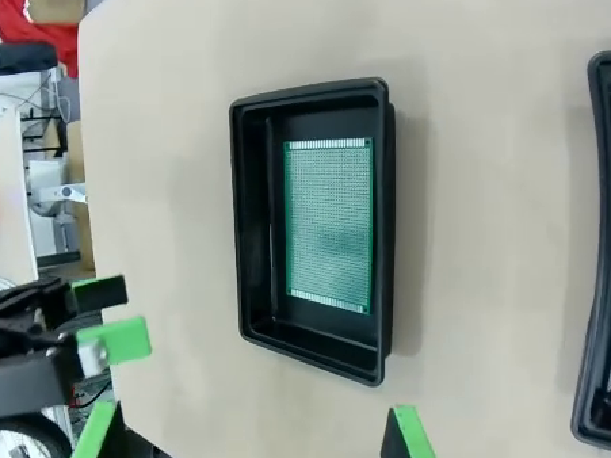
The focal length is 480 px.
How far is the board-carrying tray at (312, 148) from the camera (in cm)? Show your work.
Physical size ≈ 18.9 cm
Opposite edges: (312, 86), (312, 363)
Apparent size = 363 − 86 = 277 px
Depth = focal length × physical size ÷ apparent size = 480 × 18.9 ÷ 277 = 32.8 cm
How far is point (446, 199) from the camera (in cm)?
27.0
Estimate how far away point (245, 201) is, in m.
0.36
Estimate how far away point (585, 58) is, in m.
0.19
